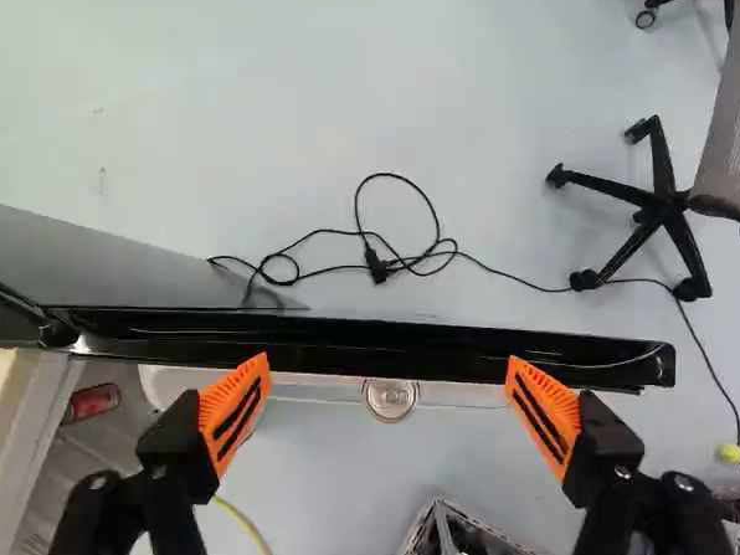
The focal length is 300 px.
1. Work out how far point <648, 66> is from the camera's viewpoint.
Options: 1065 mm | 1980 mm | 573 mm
1065 mm
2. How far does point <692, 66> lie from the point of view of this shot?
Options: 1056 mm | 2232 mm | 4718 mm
1056 mm
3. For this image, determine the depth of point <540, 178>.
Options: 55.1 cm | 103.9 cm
103.9 cm
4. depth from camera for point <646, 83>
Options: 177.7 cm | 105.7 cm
105.7 cm
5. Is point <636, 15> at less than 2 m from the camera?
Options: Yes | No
Yes
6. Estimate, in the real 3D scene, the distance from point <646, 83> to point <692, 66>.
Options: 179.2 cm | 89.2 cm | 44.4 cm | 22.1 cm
22.1 cm
